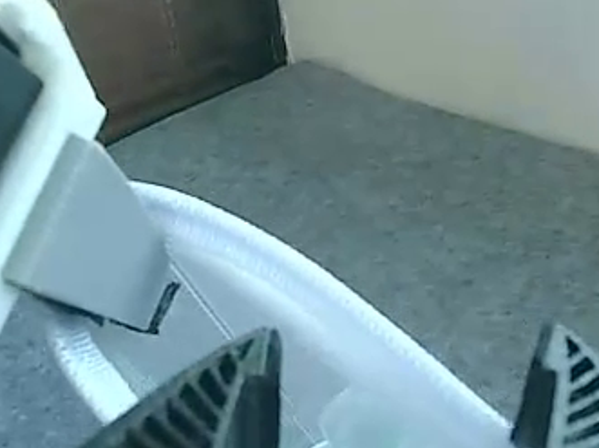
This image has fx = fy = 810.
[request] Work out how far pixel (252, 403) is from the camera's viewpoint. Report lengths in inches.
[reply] roughly 4.7 in
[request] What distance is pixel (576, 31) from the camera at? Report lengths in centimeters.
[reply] roughly 51.5 cm
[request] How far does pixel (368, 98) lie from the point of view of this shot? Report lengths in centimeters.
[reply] roughly 67.2 cm
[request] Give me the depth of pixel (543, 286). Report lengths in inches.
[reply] roughly 17.3 in
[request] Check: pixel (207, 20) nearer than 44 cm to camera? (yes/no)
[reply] no
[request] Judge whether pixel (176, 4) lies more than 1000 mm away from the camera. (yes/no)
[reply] no
